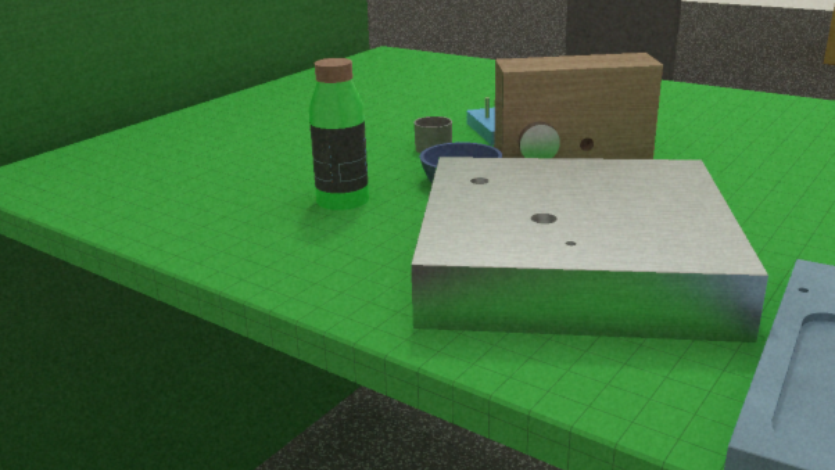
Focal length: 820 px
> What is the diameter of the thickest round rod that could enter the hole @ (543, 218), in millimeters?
18
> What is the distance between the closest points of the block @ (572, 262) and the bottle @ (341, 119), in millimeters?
64
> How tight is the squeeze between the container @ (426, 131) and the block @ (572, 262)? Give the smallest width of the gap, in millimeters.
133
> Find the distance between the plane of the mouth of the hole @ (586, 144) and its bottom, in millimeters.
12
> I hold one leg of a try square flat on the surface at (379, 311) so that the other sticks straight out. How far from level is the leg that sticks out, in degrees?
90
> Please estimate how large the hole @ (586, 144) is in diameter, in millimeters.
13
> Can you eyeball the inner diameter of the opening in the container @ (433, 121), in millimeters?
35
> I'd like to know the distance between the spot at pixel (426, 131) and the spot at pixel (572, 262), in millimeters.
337
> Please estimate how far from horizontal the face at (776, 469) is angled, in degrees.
90
